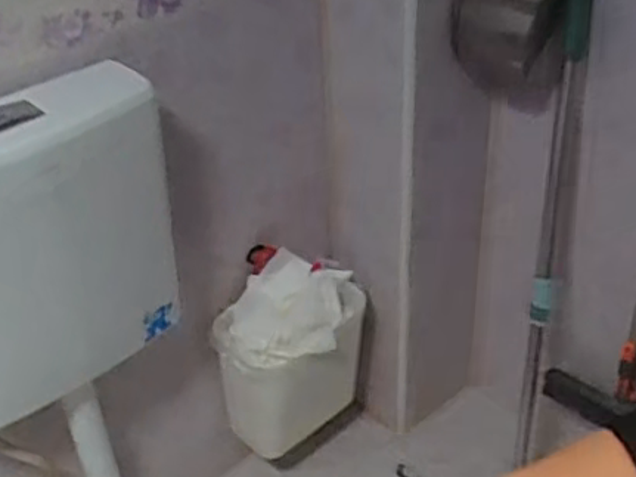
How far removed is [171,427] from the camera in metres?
1.46

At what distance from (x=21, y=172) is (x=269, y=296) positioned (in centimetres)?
57.8

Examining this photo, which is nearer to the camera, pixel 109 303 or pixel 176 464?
pixel 109 303

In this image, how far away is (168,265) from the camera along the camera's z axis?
127.3 cm

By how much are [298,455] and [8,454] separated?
23.70 inches

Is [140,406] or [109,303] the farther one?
[140,406]

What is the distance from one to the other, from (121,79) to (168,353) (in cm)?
44.3

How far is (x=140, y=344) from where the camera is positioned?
1.30m

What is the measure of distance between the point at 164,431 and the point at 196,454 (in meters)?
0.10

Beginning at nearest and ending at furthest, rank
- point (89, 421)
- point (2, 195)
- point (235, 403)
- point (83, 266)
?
point (2, 195) → point (83, 266) → point (89, 421) → point (235, 403)

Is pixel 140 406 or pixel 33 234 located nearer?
pixel 33 234

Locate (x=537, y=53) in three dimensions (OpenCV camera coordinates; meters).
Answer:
(0.306, -0.257, 1.205)

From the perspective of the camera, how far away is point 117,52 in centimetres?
135.5

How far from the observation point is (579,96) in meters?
1.32

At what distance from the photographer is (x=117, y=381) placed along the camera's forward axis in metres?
1.32

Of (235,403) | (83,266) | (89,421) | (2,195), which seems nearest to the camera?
(2,195)

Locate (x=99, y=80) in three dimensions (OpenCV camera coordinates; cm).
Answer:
(-29.5, -21.3, 117.3)

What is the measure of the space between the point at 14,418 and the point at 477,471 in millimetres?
921

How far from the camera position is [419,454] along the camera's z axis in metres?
1.68

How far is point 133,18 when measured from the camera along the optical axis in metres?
1.33

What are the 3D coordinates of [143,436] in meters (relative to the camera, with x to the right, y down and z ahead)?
(-0.292, 0.332, 1.431)

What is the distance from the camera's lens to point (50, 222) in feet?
3.73

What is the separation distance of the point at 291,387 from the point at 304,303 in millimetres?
151
